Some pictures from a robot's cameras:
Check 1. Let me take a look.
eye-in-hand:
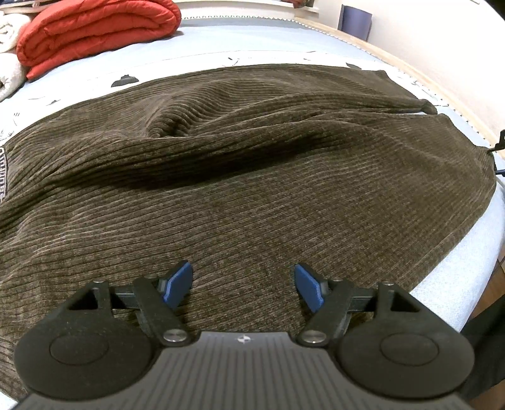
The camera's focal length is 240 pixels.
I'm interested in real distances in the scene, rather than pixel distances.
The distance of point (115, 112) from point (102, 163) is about 0.150m.
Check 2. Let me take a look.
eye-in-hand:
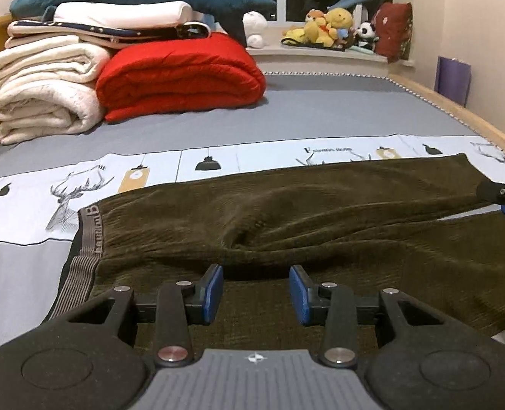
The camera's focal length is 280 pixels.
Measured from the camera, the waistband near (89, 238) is 0.401m away.
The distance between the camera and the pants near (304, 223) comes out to 0.422m.
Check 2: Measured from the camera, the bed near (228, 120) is 0.842m away.
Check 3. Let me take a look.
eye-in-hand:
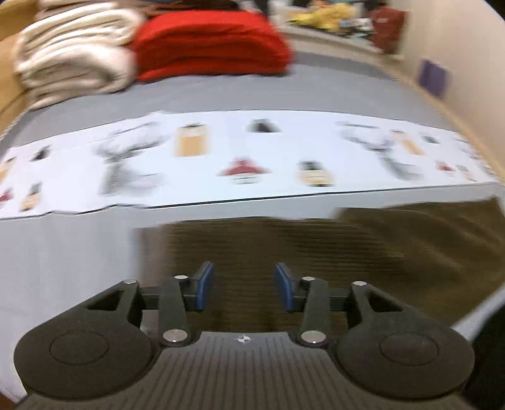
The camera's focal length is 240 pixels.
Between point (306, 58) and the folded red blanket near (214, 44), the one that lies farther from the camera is point (306, 58).
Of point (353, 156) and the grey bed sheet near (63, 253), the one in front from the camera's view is the grey bed sheet near (63, 253).
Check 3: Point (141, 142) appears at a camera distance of 0.464m.
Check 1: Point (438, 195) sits 0.217m from the camera.
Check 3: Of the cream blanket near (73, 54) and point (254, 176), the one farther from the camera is the cream blanket near (73, 54).
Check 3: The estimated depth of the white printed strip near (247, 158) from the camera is 0.453m.
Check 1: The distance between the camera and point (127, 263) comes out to 0.143m.
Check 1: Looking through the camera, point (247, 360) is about 0.051m away.
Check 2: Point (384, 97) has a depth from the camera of 1.074m.
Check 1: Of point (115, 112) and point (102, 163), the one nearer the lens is point (102, 163).
